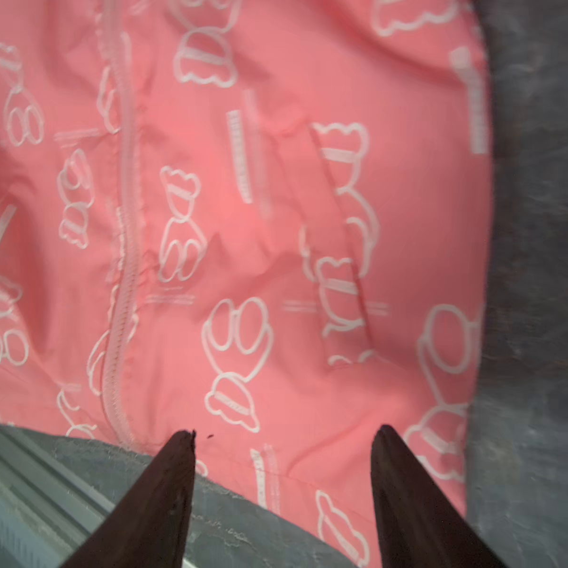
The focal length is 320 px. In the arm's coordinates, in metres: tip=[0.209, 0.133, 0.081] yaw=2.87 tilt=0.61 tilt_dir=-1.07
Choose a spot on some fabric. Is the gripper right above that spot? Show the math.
Fabric: pixel (208, 251)
Going straight down, the gripper lands at: (331, 396)
Error right in the picture ≈ -0.073 m
Error up in the picture ≈ 0.061 m
Picture right, in the arm's axes = (cos(yaw), sin(yaw)) = (cos(2.87), sin(2.87)) = (-0.963, 0.268)
Picture up, in the arm's axes = (-sin(yaw), cos(yaw)) = (-0.268, -0.963)
Move = error right × picture right + error up × picture up = -0.073 × (-0.963, 0.268) + 0.061 × (-0.268, -0.963) = (0.054, -0.078) m
New position = tip + move = (0.209, 0.133) + (0.054, -0.078) = (0.263, 0.055) m
Length of the move = √(0.054² + (-0.078)²) = 0.095 m
Lined up (within 0.02 m)? 0.095 ≥ 0.02, so no
